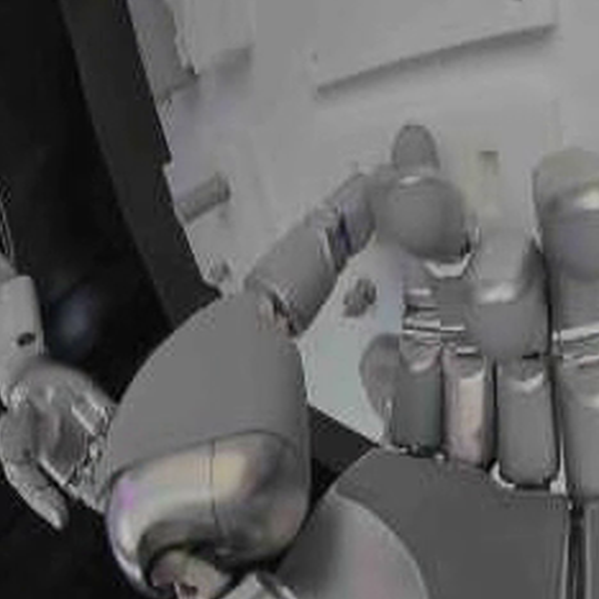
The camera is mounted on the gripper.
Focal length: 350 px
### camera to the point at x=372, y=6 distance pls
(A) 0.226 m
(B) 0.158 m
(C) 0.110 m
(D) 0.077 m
(C) 0.110 m

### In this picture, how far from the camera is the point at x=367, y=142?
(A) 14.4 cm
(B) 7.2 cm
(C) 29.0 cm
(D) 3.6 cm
(A) 14.4 cm

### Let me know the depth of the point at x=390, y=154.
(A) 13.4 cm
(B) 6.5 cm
(A) 13.4 cm

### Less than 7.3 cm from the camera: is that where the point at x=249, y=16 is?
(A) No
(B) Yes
(A) No

